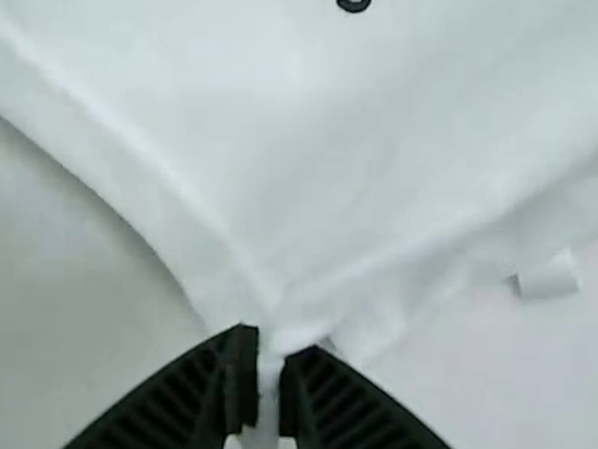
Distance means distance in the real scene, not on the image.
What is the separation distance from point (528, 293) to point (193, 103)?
9.8 centimetres

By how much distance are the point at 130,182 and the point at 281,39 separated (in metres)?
0.051

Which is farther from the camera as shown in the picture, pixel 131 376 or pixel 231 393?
pixel 131 376

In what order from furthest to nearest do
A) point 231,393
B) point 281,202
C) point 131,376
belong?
point 131,376 → point 281,202 → point 231,393

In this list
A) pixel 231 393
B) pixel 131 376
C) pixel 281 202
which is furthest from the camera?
pixel 131 376

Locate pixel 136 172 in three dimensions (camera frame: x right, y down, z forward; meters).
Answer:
(-0.041, -0.013, 0.169)

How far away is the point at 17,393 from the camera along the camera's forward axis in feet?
0.687

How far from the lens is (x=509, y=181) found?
138mm

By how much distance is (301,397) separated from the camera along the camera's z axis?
11.3 cm

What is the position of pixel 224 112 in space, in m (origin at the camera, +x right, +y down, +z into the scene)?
(-0.018, -0.027, 0.167)

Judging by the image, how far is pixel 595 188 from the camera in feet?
0.532

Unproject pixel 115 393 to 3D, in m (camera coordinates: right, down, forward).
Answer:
(-0.056, 0.051, 0.204)

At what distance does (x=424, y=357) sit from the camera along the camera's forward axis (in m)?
0.184

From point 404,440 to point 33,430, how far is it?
0.508 ft

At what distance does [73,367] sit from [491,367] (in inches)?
4.84

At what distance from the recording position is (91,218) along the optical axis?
0.617 ft

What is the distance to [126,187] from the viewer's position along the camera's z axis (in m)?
0.170

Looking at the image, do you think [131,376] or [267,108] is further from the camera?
[131,376]

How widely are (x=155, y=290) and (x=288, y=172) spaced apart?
0.186 feet

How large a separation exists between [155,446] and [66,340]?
0.116m

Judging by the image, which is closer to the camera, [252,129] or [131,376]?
[252,129]

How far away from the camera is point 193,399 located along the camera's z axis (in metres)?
0.109

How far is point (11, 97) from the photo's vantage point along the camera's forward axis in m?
0.173
